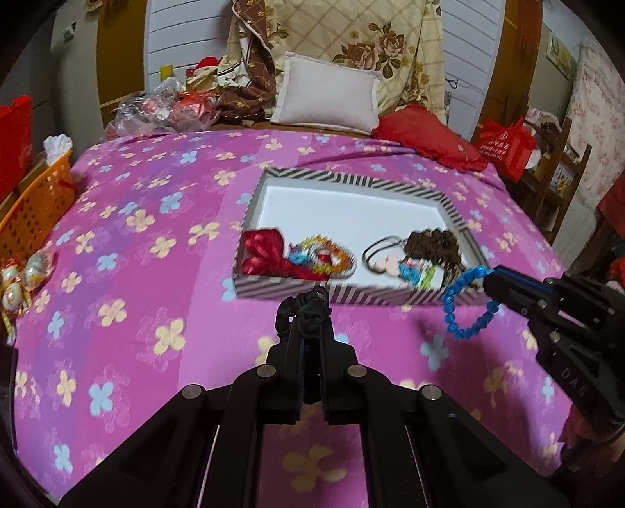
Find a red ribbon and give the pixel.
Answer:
(262,250)

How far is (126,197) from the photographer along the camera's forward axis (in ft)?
1.104

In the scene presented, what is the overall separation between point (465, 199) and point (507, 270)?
0.446 meters

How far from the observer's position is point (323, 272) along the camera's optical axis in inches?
9.76

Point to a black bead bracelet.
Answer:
(301, 309)

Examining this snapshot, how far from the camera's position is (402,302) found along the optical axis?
247 mm

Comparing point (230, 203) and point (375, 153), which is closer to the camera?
point (230, 203)

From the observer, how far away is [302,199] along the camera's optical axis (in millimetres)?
367

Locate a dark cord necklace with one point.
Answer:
(381, 248)

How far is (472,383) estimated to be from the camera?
0.636ft

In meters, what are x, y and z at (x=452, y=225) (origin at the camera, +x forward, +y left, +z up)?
(0.361, -0.240, 0.064)

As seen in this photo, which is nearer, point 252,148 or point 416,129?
point 252,148

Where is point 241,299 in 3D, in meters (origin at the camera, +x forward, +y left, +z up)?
(0.238, 0.073, -0.038)

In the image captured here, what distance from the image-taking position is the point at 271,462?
13.8 centimetres

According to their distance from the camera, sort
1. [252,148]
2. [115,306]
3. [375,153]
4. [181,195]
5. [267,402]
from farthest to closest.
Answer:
[375,153], [252,148], [181,195], [115,306], [267,402]

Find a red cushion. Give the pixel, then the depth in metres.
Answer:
[426,135], 0.647 metres

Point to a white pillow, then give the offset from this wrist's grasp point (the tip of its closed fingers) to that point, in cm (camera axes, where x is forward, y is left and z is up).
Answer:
[328,94], offset (60.5, -5.9, 66.1)

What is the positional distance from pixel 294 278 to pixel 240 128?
0.720m

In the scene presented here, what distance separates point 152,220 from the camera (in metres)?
0.299

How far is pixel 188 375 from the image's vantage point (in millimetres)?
176

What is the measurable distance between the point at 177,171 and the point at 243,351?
395 millimetres

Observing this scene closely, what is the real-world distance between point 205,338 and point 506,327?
37.3 centimetres

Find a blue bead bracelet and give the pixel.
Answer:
(467, 305)
